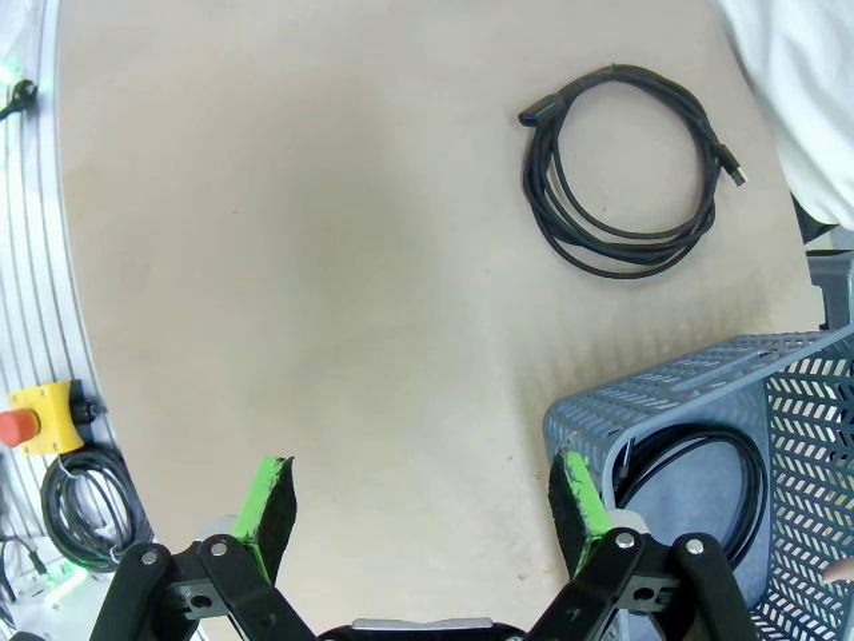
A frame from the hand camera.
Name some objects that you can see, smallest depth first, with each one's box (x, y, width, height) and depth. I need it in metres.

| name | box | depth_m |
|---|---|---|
| gray plastic basket | [543, 326, 311, 315] | 0.299 |
| black coiled cable | [519, 64, 227, 215] | 0.313 |
| black coiled cable | [615, 425, 154, 144] | 0.315 |
| black coiled cable | [41, 447, 112, 126] | 0.416 |

